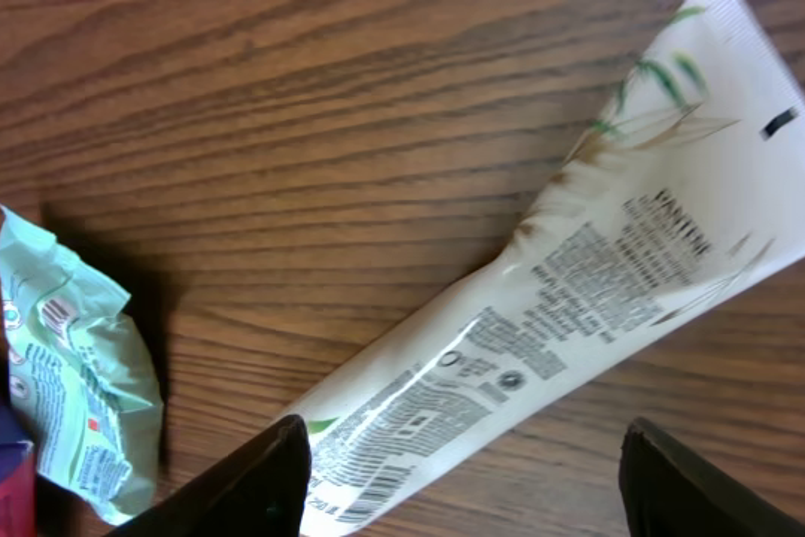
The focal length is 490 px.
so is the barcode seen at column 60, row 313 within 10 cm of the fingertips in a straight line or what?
No.

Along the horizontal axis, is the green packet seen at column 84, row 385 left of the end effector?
Yes.

